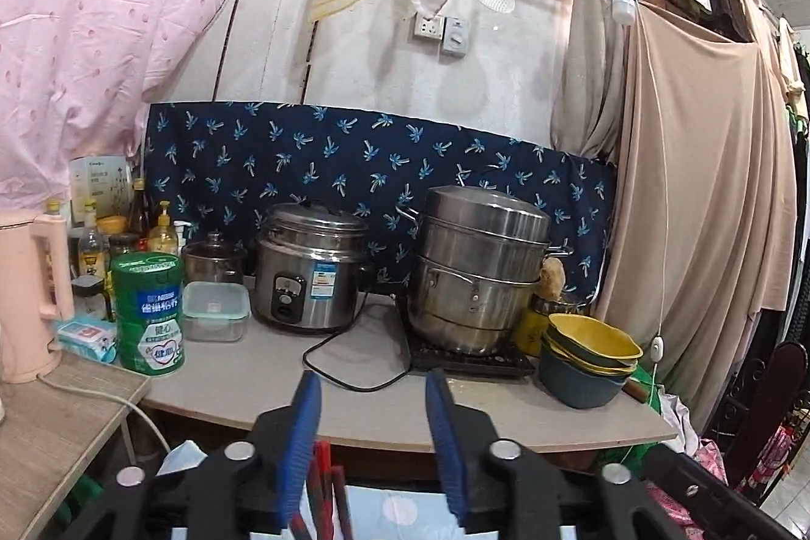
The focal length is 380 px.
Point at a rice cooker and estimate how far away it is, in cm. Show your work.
Location: (308, 274)
Edge pixels: (258, 262), (358, 276)
Span in pixels = sqrt((358 - 258)**2 + (276 - 262)**2) = 101 px
Real span ~ 21.9 cm
Depth = focal length * real span / span in pixels = 380 * 21.9 / 101 = 82.4 cm
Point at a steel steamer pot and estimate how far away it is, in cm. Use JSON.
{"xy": [478, 274], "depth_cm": 68.7}
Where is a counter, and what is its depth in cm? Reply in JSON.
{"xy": [260, 372], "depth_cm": 63.4}
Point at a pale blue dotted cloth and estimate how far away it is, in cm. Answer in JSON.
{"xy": [408, 520], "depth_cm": 39.6}
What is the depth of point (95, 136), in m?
0.72
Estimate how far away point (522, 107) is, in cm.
105.3
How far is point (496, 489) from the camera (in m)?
0.07
